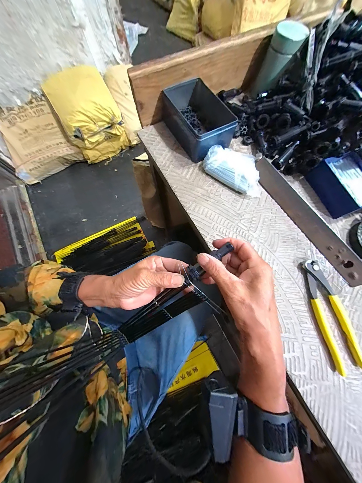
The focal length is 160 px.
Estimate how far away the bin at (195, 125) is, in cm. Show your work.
Edge pixels: (179, 83), (226, 147)
Physical size ≈ 17.4 cm
Size in the image = √((226 - 179)² + (147 - 83)²) = 79 px
Distance = focal length · physical size / size in the image = 160 · 17.4 / 79 = 35.2 cm
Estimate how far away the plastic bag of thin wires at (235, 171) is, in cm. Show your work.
Edge pixels: (203, 161), (259, 178)
Physical size ≈ 11.9 cm
Size in the image = √((259 - 203)² + (178 - 161)²) = 59 px
Distance = focal length · physical size / size in the image = 160 · 11.9 / 59 = 32.3 cm
